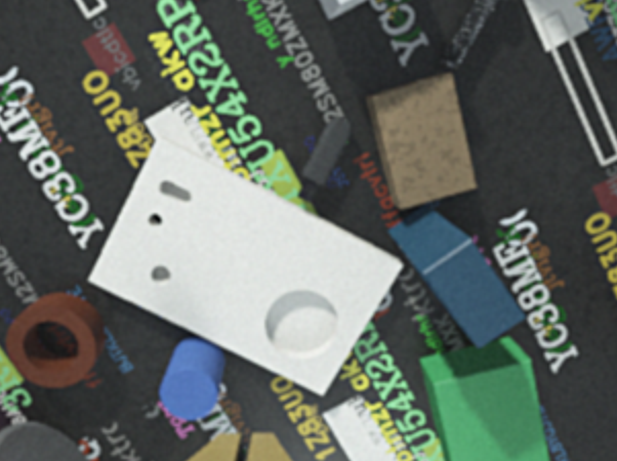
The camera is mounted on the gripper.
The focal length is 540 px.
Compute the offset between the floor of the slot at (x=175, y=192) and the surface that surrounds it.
about 0.8 centimetres
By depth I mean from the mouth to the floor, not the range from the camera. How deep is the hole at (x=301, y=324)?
about 0.8 centimetres
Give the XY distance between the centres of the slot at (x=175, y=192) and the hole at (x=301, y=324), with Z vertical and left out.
about 10.3 centimetres
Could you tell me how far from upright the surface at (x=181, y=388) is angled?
about 90°
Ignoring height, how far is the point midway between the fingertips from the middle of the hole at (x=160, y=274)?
about 5.6 centimetres
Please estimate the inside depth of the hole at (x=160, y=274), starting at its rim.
about 0.8 centimetres
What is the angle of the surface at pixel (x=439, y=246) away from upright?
about 1°
